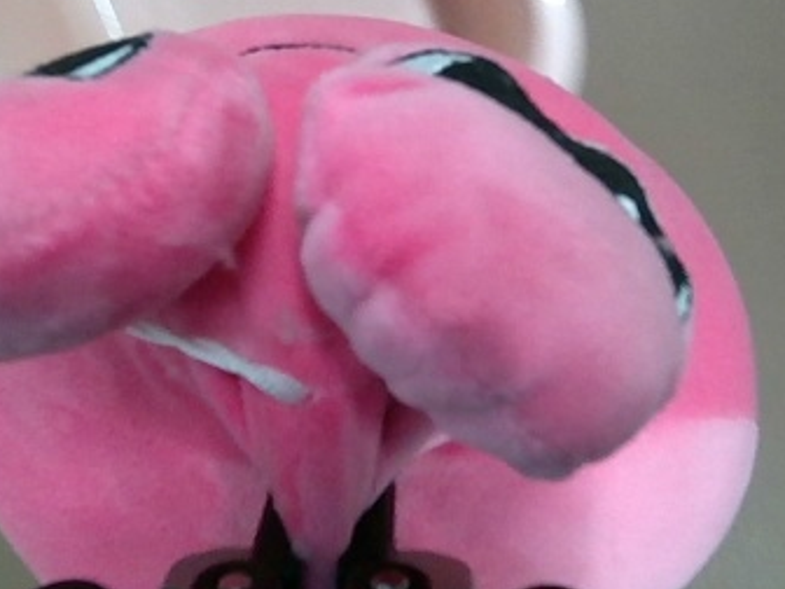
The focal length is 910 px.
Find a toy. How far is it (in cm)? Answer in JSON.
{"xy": [304, 262], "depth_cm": 12.3}
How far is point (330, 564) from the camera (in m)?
0.131
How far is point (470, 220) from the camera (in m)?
0.118
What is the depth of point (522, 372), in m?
0.112
